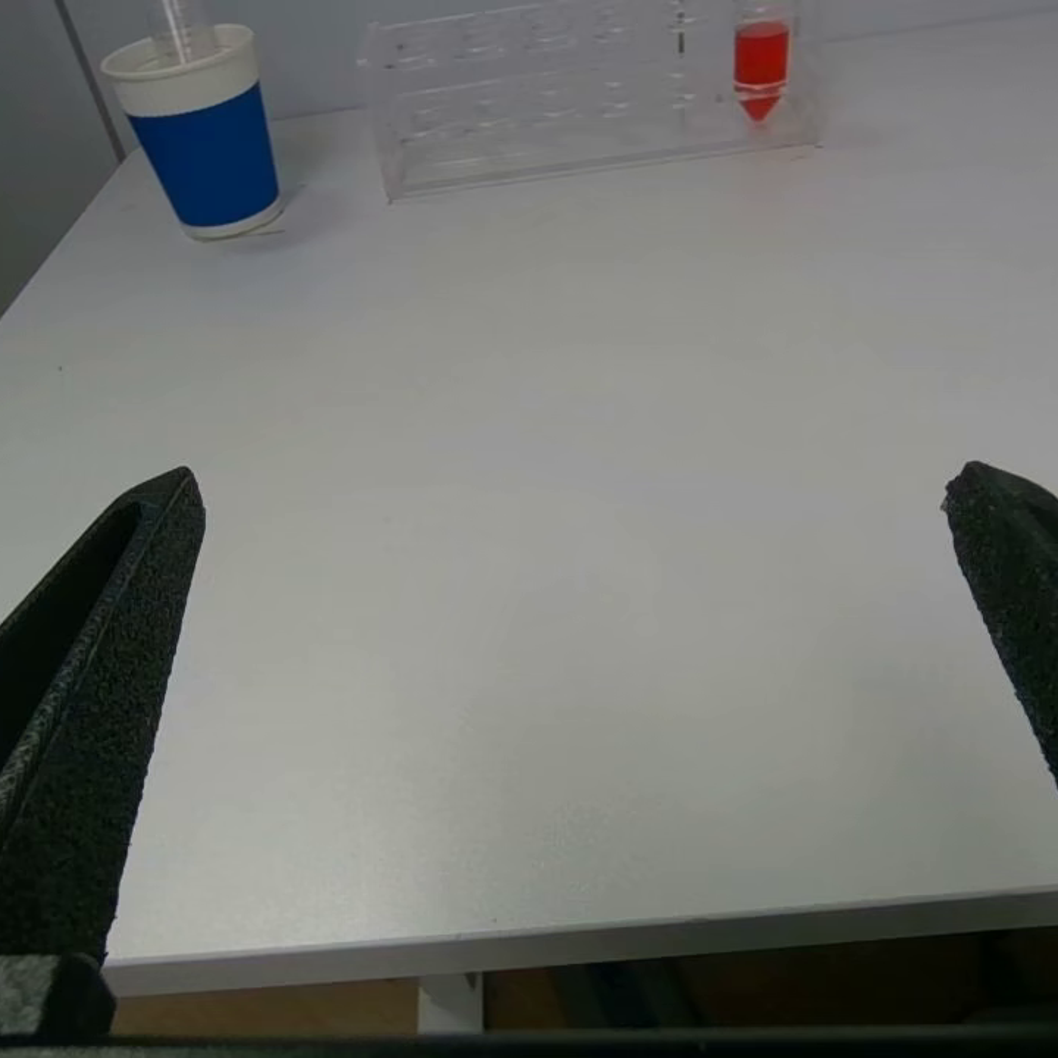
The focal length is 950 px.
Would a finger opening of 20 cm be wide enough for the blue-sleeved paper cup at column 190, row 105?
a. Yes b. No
a
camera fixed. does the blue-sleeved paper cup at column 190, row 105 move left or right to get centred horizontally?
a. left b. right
b
